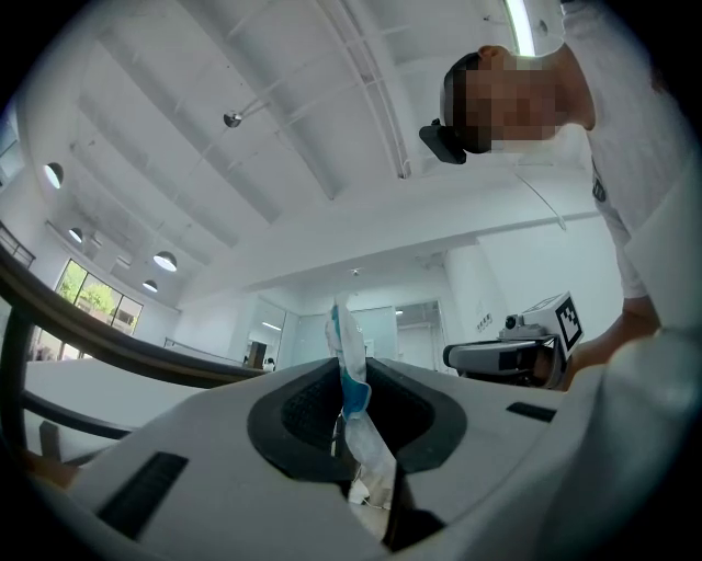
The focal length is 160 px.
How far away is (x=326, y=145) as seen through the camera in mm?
2336

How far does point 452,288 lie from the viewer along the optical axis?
3493mm

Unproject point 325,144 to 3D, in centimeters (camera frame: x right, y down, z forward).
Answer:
(-43.5, -231.7, 231.8)

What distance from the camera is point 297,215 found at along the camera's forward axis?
10.986ft

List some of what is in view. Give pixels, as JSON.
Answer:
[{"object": "strip light", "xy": [518, 23]}]

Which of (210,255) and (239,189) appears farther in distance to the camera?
(210,255)

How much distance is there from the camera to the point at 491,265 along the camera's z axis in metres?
1.408

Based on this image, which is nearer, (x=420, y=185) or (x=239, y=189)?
(x=420, y=185)

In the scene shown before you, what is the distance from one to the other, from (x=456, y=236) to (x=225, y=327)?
4.349 metres

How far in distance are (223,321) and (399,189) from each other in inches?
172.88

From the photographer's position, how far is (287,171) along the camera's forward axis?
2727 mm

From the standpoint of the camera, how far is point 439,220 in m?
1.796

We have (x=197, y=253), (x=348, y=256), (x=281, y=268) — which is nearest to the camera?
(x=348, y=256)

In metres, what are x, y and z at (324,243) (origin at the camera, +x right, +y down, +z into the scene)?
(-0.406, -0.559, 2.452)

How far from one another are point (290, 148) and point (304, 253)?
1.751 m

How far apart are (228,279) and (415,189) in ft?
14.046

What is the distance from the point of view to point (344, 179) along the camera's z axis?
2.882 m

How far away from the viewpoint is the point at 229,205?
3.253m
